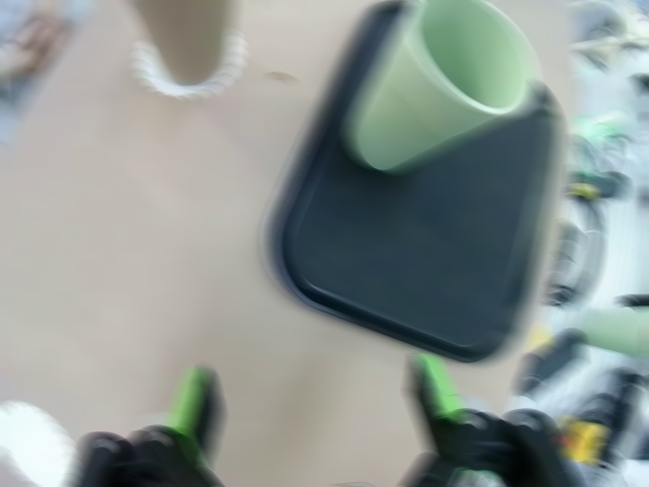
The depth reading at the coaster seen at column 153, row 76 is 11.3 inches.
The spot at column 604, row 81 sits 20.1 inches from the camera.
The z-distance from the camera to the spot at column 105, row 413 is 10.1 inches.
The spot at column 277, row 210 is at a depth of 11.5 inches.
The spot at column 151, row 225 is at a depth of 11.0 inches.
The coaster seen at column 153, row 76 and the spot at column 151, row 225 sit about 5.5 inches from each other.
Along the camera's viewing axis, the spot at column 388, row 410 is 12.2 inches out.
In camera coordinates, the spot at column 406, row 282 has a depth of 12.5 inches.
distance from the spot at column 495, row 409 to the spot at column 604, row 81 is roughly 25.4 inches
